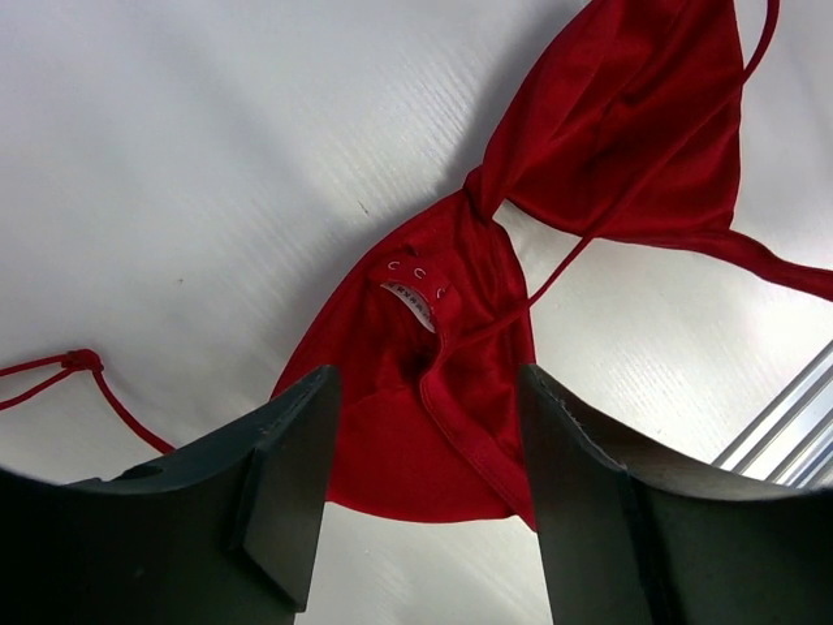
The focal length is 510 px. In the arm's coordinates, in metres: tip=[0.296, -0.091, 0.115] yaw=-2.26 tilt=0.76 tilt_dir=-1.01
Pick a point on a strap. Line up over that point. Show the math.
Strap: at (82, 358)
Spot straight below the gripper: (378, 331)
Error right in the image: about -0.121 m
Error up in the image: about -0.007 m
Image right, in the arm's axes = (cos(yaw), sin(yaw)) = (cos(-2.26), sin(-2.26)) = (-0.636, -0.772)
Image up, in the arm's axes = (-sin(yaw), cos(yaw)) = (0.772, -0.636)
Move = error right * image right + error up * image up = -0.121 * (-0.636, -0.772) + (-0.007) * (0.772, -0.636) = (0.072, 0.098) m
New position = tip + move = (0.296, -0.091) + (0.072, 0.098) = (0.368, 0.007) m
Distance to move = sqrt(0.072^2 + 0.098^2) = 0.122 m
Lined up before moving (within 0.02 m)? 0.122 >= 0.02, so no
